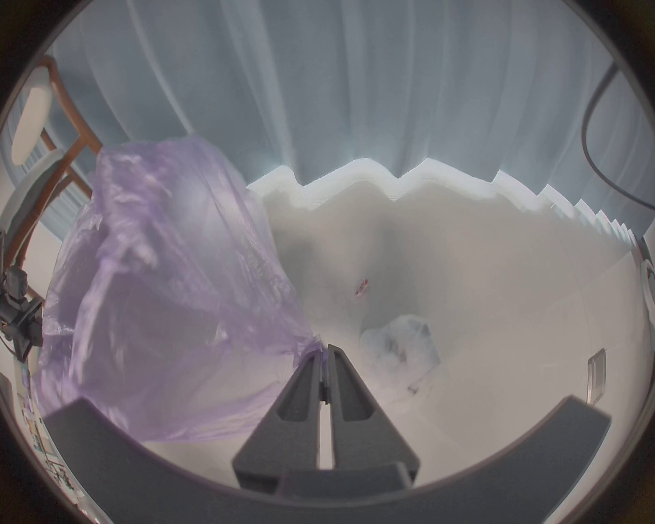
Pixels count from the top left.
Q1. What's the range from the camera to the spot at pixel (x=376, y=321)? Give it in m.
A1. The spot at pixel (x=376, y=321) sits about 0.24 metres away.

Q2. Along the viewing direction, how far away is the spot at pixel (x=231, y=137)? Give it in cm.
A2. Depth: 31 centimetres.

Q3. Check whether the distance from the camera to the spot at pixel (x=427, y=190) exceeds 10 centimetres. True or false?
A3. True.

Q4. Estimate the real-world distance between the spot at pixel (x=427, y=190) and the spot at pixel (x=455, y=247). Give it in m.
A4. 0.15 metres

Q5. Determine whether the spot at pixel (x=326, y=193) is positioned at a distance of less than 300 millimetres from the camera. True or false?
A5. False.

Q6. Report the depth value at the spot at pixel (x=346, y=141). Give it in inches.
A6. Around 14 inches.

